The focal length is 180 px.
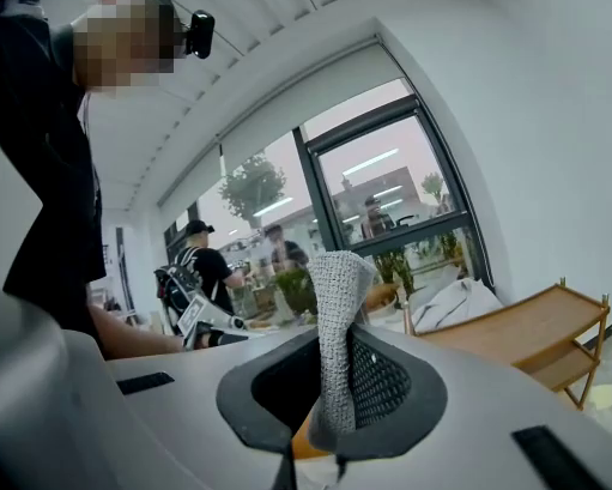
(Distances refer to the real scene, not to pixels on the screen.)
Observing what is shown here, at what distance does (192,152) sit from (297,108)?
4.466 feet

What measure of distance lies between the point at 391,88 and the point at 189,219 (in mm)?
2514

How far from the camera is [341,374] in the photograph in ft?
0.29

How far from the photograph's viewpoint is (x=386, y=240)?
104.7cm

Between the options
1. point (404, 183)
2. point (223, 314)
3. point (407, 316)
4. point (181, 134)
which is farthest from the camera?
point (181, 134)

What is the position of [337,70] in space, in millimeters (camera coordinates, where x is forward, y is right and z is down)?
(1045, 186, -1350)

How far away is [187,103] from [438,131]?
2261 millimetres

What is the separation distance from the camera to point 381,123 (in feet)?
3.32

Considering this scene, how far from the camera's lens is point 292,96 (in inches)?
49.01

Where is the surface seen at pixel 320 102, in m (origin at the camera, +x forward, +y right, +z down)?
(1.129, 0.072, -1.055)

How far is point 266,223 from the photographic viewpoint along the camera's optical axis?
5.331 feet

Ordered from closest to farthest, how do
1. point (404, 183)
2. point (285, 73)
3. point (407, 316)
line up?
point (407, 316), point (404, 183), point (285, 73)

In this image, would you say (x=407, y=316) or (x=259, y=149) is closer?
(x=407, y=316)

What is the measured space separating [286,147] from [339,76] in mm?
703

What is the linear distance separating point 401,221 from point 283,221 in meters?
0.94

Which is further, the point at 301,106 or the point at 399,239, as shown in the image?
the point at 301,106

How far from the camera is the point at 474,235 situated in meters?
0.78

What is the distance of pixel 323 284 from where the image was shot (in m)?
0.10

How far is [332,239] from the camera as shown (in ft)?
3.90

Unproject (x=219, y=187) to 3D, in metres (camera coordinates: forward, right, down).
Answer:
(1.817, -0.920, -0.591)

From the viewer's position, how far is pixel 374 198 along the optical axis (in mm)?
1104

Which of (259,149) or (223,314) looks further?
(259,149)

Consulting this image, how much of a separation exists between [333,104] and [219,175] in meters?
1.25
